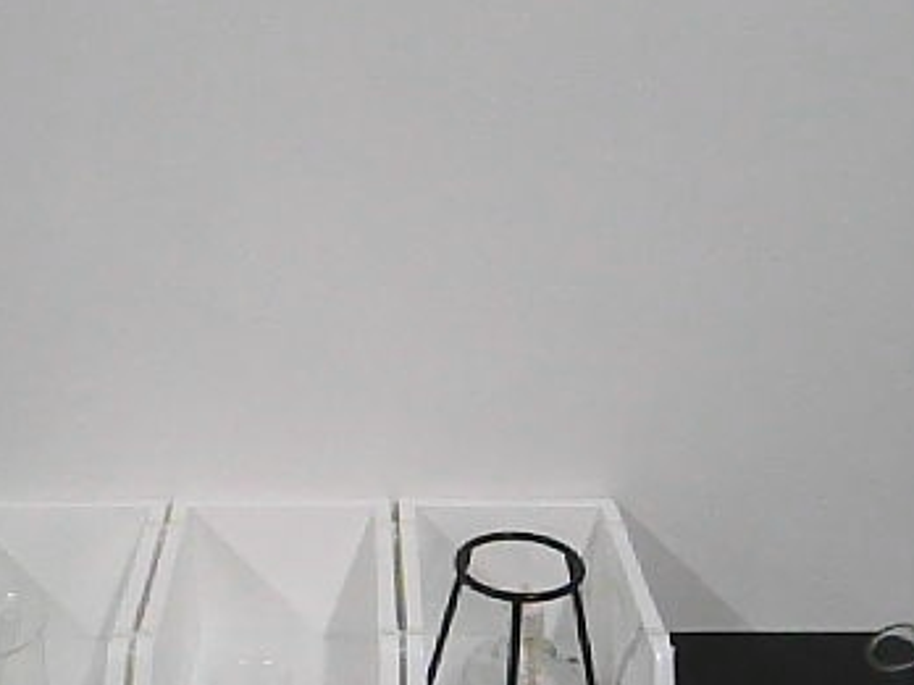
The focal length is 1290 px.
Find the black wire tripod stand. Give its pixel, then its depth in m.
(463, 583), 0.920 m
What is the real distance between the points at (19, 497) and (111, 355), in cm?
12.6
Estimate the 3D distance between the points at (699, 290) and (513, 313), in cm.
12.3
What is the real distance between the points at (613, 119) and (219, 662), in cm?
45.7
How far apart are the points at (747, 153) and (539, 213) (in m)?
0.14
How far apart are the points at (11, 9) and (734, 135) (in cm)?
45.4
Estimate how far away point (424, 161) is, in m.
0.82
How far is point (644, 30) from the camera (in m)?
0.79
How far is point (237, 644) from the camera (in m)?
0.94
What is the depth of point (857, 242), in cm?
85.3
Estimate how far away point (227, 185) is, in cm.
82.5
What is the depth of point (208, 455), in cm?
90.4
